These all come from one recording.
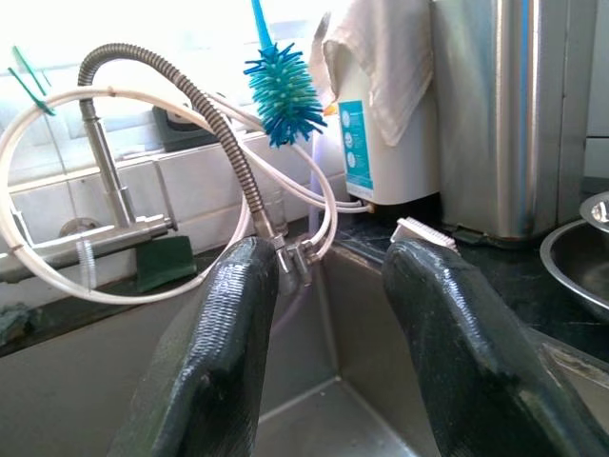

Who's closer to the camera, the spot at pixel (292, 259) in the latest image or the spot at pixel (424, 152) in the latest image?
The spot at pixel (292, 259) in the latest image.
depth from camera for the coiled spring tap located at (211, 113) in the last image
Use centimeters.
Approximately 31.0 cm.
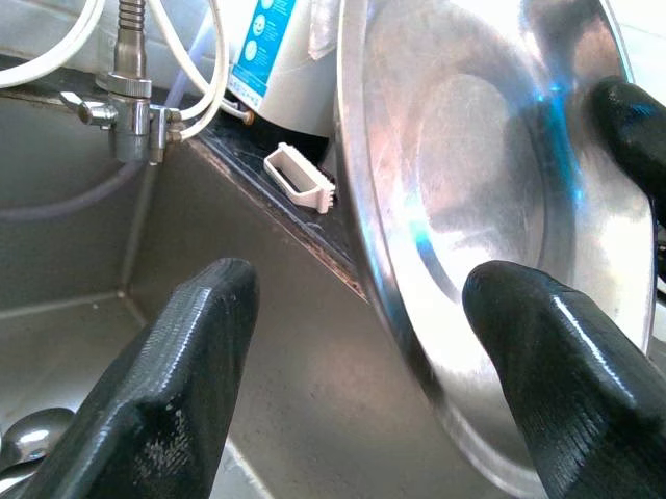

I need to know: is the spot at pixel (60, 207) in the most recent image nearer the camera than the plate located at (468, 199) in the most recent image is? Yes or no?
No.
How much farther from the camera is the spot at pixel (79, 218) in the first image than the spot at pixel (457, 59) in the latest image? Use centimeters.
24.1 cm.
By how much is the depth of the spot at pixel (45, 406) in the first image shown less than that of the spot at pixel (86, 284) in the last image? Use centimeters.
7.4 cm.
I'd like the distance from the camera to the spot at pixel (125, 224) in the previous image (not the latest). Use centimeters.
Approximately 39.1 cm.
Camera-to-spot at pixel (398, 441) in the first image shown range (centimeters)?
Approximately 43.7 cm.
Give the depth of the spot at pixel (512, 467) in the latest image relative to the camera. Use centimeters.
Approximately 9.7 cm.
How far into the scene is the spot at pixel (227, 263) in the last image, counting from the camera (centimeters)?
Approximately 9.2 cm.
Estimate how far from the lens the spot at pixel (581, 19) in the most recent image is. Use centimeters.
Approximately 18.2 cm.
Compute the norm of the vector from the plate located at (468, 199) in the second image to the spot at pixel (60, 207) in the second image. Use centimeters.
Approximately 37.9 cm.
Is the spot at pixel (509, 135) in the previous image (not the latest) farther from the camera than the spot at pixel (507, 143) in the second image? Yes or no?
Yes.
